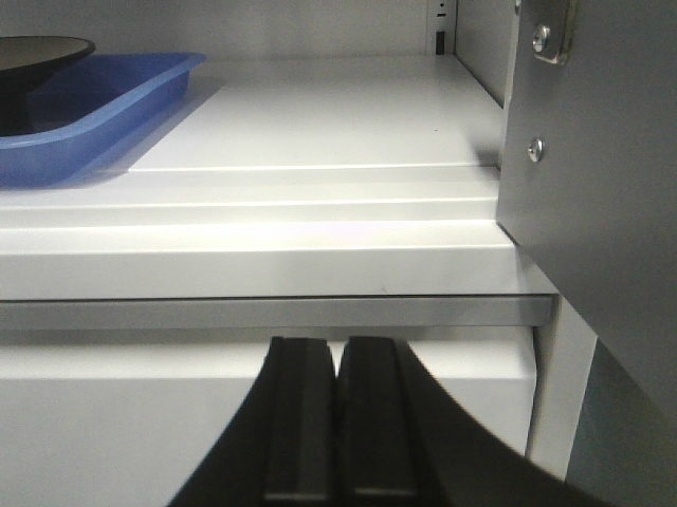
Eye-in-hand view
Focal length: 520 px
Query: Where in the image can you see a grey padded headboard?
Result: Not visible
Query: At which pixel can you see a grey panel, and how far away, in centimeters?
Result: [603, 170], 16 cm
